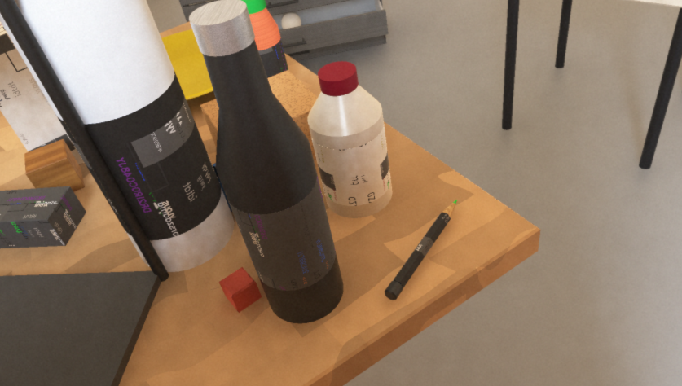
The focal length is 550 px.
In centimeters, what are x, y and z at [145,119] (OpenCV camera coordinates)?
(-13.5, -5.1, 38.0)

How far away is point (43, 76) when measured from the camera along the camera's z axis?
33.5 cm

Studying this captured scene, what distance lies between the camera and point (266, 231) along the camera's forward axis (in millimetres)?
346

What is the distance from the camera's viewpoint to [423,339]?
114.4 cm

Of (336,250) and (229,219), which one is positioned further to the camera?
(229,219)

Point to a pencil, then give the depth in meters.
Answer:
(419,253), 0.432 meters

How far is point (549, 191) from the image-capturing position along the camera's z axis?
140.5cm

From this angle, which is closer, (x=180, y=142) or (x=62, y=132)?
(x=180, y=142)

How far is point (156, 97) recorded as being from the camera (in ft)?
1.251

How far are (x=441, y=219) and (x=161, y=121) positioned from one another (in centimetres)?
23.1

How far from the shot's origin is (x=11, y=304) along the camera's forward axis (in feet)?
1.513

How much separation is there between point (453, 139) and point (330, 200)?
3.924 feet

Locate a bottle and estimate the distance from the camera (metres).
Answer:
(349,143), 0.432 metres

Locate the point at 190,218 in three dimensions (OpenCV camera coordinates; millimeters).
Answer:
(-121, 21, 443)

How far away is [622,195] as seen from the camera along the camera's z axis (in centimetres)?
135.8

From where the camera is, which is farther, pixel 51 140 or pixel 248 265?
pixel 51 140

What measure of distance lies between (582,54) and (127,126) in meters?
1.815

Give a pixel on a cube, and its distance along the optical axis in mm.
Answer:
(240, 289), 418 mm

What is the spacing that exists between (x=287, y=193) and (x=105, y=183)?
14.9cm

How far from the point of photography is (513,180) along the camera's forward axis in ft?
4.777

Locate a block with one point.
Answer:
[53,167]
